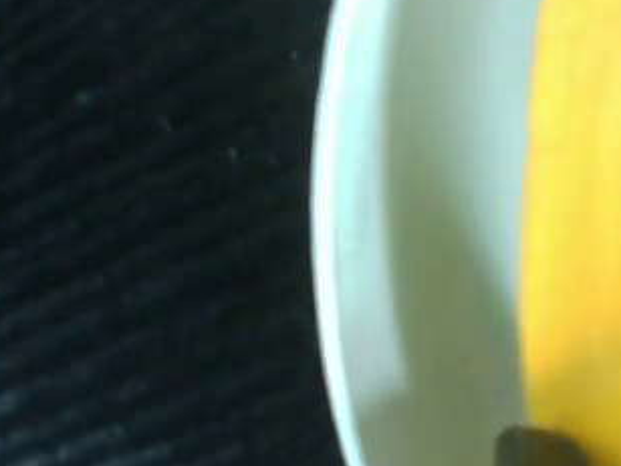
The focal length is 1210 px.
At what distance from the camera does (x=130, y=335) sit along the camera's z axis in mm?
149

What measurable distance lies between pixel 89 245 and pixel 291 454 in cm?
3.5

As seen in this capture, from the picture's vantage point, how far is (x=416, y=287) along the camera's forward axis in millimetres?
135

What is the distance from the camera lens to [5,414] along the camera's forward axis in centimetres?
15.3

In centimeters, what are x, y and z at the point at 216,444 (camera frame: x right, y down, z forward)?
(-1.2, 2.6, 15.0)

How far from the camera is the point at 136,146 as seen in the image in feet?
0.473

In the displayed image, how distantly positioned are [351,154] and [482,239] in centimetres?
1.7

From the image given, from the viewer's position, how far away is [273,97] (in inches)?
5.52

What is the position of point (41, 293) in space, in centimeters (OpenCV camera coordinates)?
(-3.2, 0.7, 14.9)

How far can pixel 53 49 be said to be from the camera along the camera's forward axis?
0.143 m

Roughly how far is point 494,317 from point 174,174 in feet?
0.135

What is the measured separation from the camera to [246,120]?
0.141m

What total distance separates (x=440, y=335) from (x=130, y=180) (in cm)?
4.1

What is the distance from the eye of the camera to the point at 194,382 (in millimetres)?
148

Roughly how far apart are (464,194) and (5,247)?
56 millimetres

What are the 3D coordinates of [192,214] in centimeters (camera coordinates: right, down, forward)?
(-1.4, -0.2, 14.5)

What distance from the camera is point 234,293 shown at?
5.73 inches
